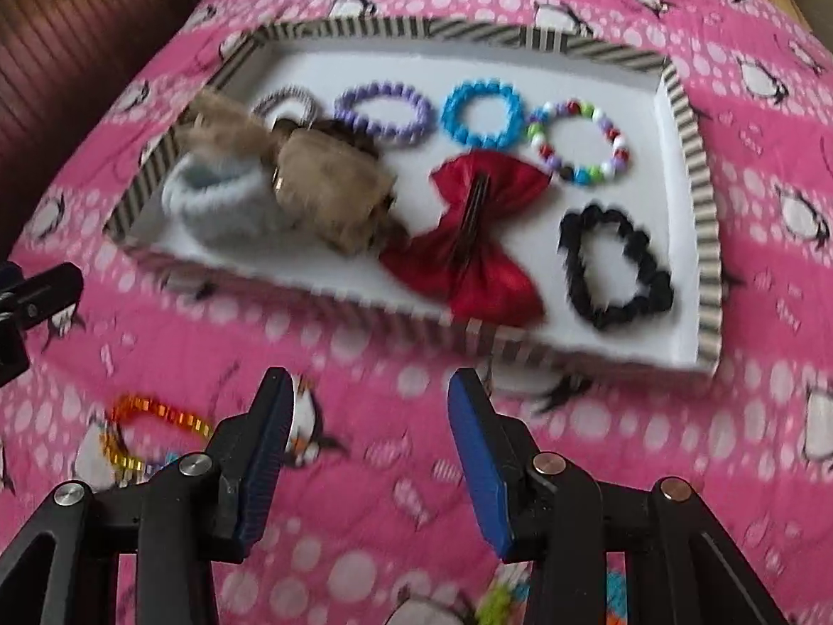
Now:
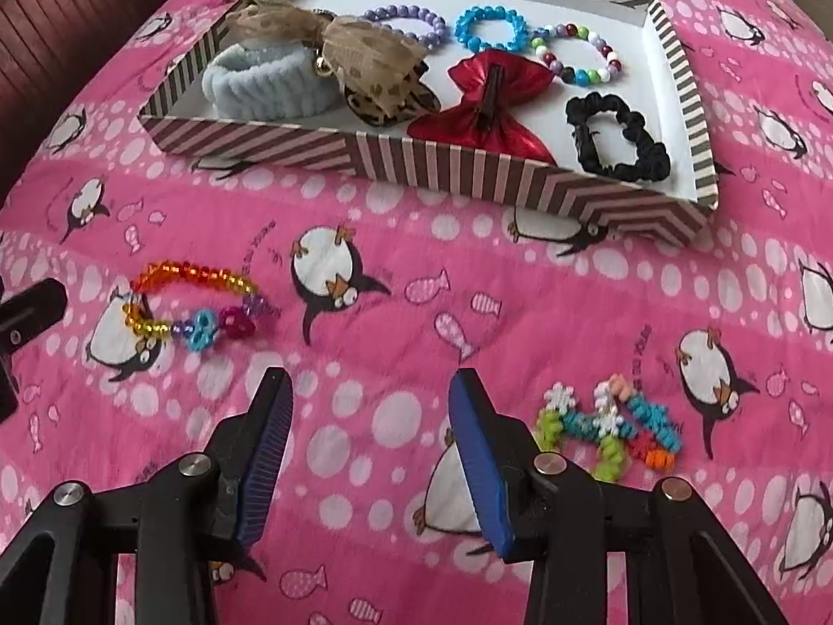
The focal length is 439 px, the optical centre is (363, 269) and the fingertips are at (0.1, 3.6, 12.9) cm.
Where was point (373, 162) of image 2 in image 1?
[335, 312]
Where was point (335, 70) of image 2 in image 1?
[292, 203]
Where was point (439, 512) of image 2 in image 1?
out of view
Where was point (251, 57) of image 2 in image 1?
[210, 169]
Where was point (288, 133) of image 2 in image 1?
[244, 278]
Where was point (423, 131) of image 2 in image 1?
[395, 261]
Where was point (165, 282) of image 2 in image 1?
[137, 415]
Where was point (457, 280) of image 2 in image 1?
[420, 443]
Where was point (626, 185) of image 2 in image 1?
[614, 353]
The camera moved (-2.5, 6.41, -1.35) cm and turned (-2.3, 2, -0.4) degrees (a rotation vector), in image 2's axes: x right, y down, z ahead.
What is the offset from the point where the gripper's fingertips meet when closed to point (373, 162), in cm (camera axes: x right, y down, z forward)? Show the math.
In image 1: (335, 312)
Lens distortion: small
With the camera's turn undone = (335, 312) rotated by (2.3, -2, 0.4) degrees = (319, 294)
Shift in y = 294 - 162 = 132 px
Pixels from centre = 294 - 269 = 25 px
Depth = (focal length * move down - pixels from centre * move ahead) / shift = (439 * 6.41 - 25 * (-1.35)) / 132 = (2813.99 - (-33.75)) / 132 = 2847.74 / 132 = 21.6 cm
Right of the camera = (x - centre x) * depth / focal length = (373 - 363) * 21.6 / 439 = 0.5 cm
Down from the camera = (y - centre y) * depth / focal length = (162 - 269) * 21.6 / 439 = -5.3 cm
Offset = (right, down, depth) - fingertips = (0.5, -5.3, 21.6) - (0.1, 3.6, 12.9) = (0.4, -8.9, 8.7) cm
Between the fingers? no
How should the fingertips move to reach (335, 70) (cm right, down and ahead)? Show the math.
In image 1: (292, 203)
Lens distortion: too large to triangulate
Depth by eye ≈ 20.8 cm
Right of the camera ≈ -1.4 cm
Down from the camera ≈ -10.2 cm
Offset = (right, down, depth) - fingertips = (-1.4, -10.2, 20.8) - (0.1, 3.6, 12.9) = (-1.5, -13.8, 7.9) cm
Between the fingers? no
